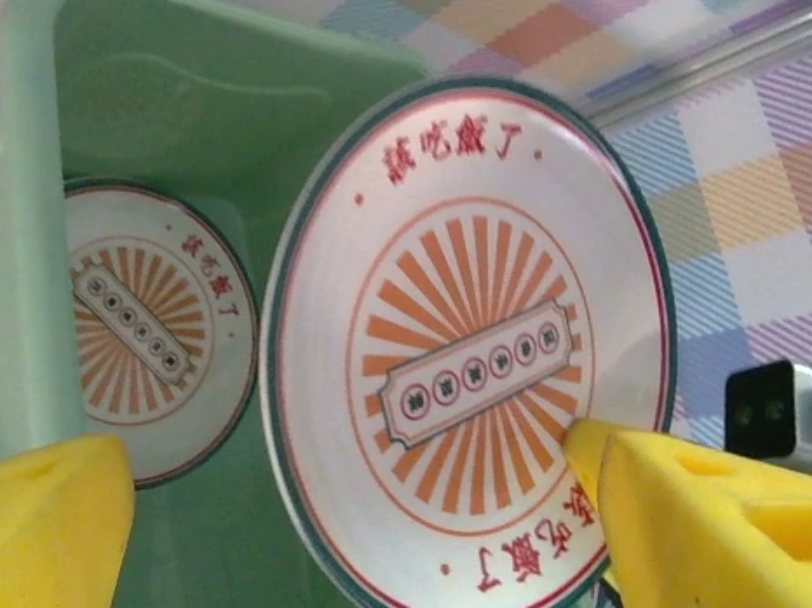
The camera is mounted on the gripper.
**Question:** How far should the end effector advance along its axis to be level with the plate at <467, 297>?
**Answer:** 13 cm

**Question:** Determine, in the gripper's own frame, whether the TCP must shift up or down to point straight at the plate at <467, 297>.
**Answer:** down

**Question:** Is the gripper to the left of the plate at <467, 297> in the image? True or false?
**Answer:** true

